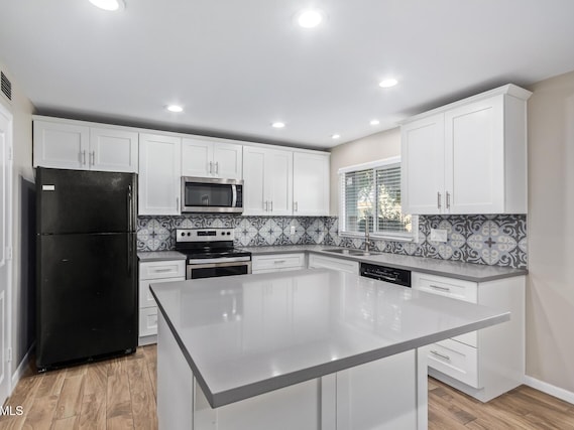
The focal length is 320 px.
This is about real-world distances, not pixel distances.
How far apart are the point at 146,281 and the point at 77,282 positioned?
2.07 feet

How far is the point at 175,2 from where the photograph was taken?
1549 mm

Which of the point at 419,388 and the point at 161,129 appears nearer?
the point at 419,388

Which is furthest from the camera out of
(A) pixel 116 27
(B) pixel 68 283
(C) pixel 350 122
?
(C) pixel 350 122

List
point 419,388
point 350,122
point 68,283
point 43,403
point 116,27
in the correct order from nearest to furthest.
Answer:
1. point 419,388
2. point 116,27
3. point 43,403
4. point 68,283
5. point 350,122

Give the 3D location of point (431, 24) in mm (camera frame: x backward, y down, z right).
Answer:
(-1757, -1023, 771)

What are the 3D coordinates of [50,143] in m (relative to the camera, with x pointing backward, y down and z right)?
(-2.97, -0.68, -2.25)

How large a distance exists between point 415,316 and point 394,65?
68.5 inches

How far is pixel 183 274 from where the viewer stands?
3.35 m

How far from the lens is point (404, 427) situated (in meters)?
1.39

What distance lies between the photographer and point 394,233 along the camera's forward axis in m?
3.80

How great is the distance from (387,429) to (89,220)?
2710 millimetres

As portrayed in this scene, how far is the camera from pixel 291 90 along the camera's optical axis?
104 inches

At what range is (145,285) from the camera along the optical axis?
10.5ft

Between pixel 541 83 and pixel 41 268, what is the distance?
13.8ft

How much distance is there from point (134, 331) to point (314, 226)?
290cm

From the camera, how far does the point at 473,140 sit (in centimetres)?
261

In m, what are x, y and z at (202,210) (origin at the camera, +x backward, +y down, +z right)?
(-3.68, -0.05, -0.98)

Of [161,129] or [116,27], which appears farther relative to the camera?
[161,129]

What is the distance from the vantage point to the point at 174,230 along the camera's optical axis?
3.89 metres

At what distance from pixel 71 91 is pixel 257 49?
5.61 ft

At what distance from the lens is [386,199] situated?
3.88 meters
